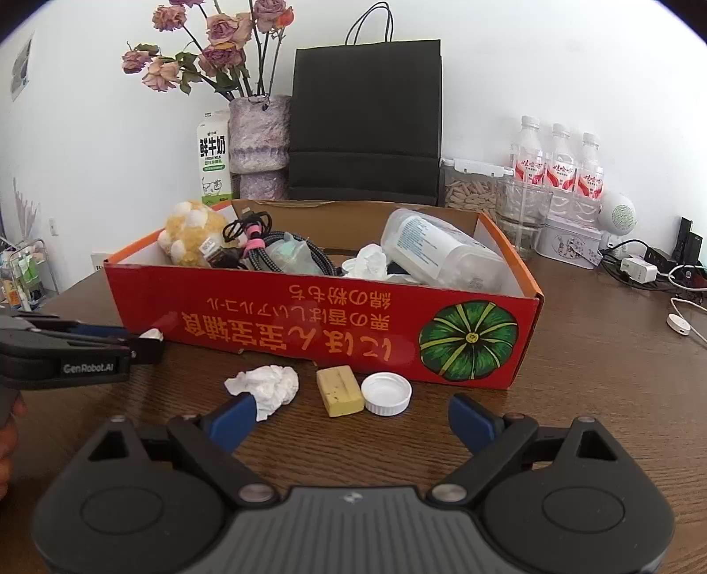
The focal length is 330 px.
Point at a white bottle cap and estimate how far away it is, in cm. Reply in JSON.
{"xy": [385, 392], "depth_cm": 19.0}
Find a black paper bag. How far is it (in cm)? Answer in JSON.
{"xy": [366, 118], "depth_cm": 44.8}
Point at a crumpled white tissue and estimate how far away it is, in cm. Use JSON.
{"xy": [264, 384], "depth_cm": 18.0}
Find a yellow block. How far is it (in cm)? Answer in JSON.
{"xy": [339, 390], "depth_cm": 18.8}
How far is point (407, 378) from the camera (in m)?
0.209
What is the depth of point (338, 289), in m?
0.182
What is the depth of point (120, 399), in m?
0.182
